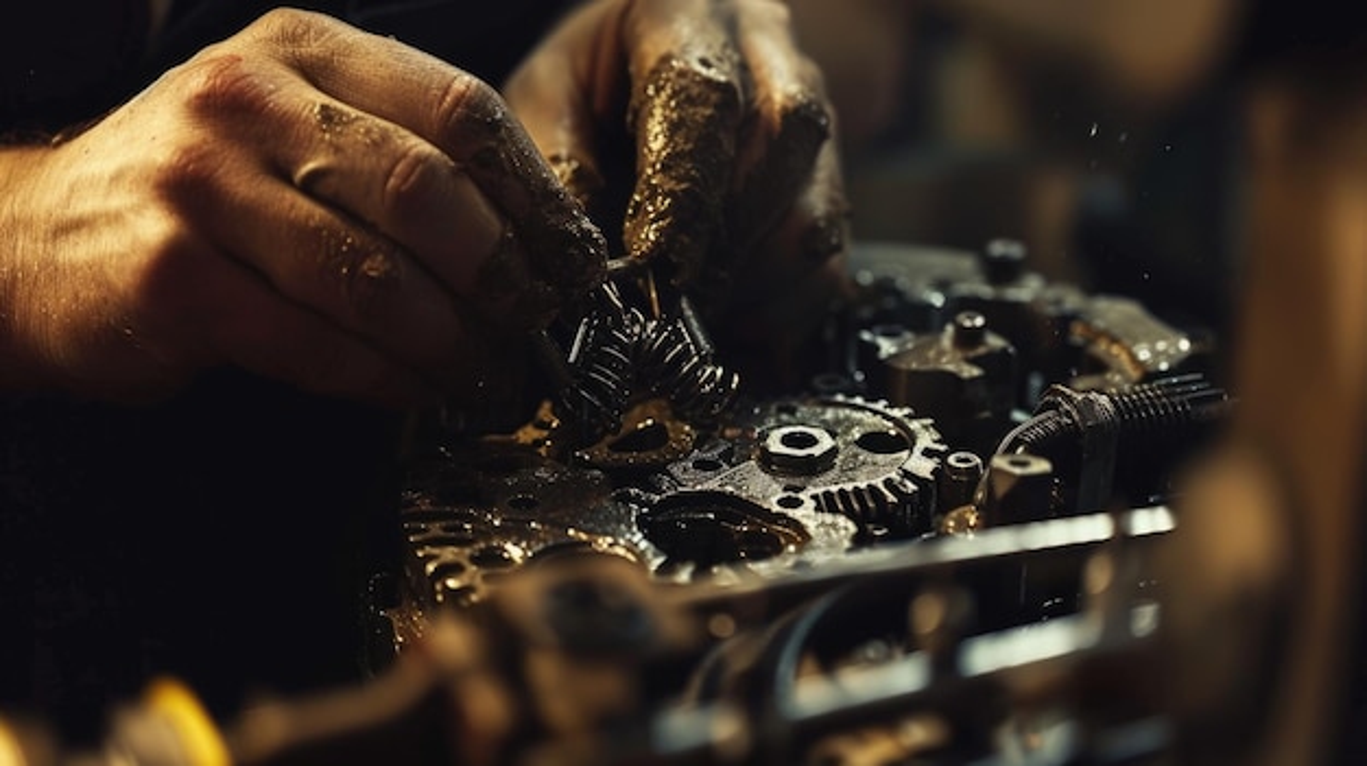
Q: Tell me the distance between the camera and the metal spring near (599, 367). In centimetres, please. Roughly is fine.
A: ~49 centimetres
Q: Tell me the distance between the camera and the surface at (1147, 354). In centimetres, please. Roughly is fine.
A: ~55 centimetres
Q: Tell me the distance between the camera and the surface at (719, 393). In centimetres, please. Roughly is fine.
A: ~51 centimetres
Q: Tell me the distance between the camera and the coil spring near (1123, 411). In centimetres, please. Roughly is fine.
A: ~48 centimetres
